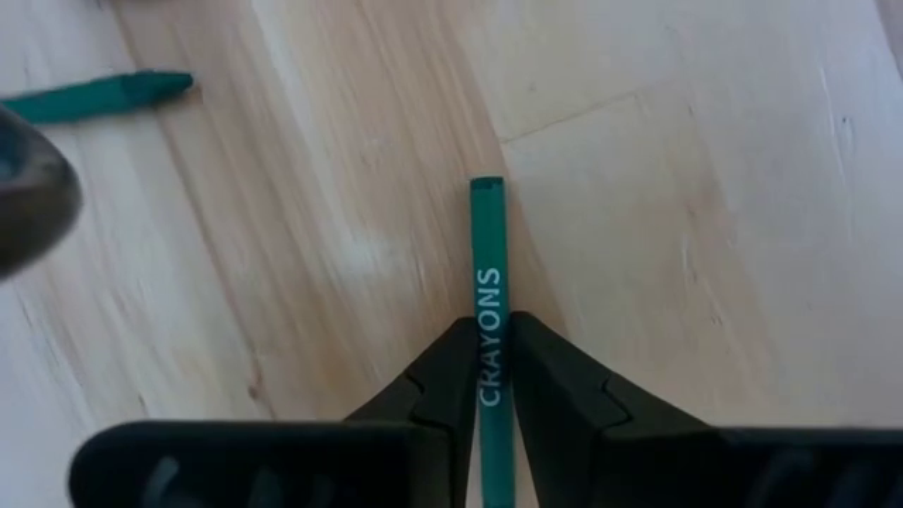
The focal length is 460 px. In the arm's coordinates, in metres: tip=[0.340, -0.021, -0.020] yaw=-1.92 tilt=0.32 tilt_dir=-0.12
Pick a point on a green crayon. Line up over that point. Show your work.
Green crayon: pixel (486, 282)
Spot straight below the gripper: (497, 339)
Error right in the image ≈ -0.002 m
Error up in the image ≈ 0.015 m
Image right, in the arm's axes = (cos(yaw), sin(yaw)) = (cos(-1.92), sin(-1.92)) = (-0.342, -0.940)
Image up, in the arm's axes = (-sin(yaw), cos(yaw)) = (0.940, -0.342)
Move = error right × image right + error up × image up = -0.002 × (-0.342, -0.940) + 0.015 × (0.940, -0.342) = (0.015, -0.003) m
Goal = tip + move = (0.340, -0.021) + (0.015, -0.003) = (0.355, -0.024) m
Distance to move = √(0.015² + (-0.003)²) = 0.015 m
Lined up to begin with (within 0.02 m)? 0.015 < 0.02, so yes
